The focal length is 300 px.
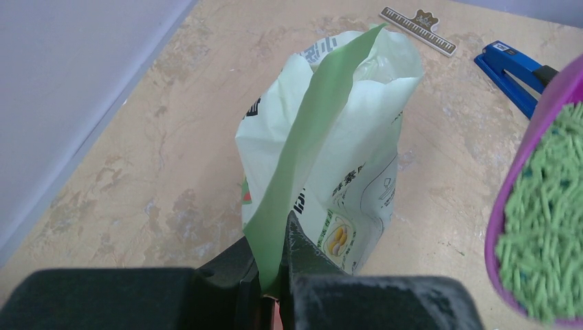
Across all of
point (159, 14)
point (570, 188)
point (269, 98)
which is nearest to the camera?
point (570, 188)

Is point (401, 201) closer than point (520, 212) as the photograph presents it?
No

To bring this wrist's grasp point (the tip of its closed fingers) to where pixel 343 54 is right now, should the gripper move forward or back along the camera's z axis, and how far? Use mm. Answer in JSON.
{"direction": "back", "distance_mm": 28}

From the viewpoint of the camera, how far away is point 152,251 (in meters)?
0.387

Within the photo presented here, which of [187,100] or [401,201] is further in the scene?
[187,100]

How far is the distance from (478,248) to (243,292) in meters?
0.406

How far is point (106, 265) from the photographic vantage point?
0.382 meters

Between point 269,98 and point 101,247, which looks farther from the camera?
point 101,247

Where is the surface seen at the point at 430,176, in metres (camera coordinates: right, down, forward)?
(0.187, 0.012, 0.411)

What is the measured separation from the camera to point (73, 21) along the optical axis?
1.335ft

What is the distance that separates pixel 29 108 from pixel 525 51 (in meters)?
0.758

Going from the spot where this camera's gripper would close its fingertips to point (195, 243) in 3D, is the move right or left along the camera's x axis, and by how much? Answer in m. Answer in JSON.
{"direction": "left", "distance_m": 0.125}

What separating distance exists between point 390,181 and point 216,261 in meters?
0.222

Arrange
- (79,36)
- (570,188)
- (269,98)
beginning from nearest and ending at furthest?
(570,188) < (269,98) < (79,36)

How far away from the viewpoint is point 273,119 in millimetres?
174

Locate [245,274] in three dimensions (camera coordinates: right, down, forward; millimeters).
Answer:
(-12, 26, 72)

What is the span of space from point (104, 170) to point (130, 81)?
0.542 feet

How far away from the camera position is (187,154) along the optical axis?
44.1 centimetres

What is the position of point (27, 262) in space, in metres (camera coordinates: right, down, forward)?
(-0.357, 0.126, 0.389)

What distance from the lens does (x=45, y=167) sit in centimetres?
43.2

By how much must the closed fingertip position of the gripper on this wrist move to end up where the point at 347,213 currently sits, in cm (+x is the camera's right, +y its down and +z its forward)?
(4.6, 0.9, 6.9)

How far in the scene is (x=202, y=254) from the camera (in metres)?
0.383

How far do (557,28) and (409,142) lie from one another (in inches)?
14.11

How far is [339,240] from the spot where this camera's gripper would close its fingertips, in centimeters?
6.7

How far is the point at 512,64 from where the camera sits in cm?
43.2

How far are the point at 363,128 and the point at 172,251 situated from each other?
1.048 ft

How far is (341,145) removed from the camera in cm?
17.9
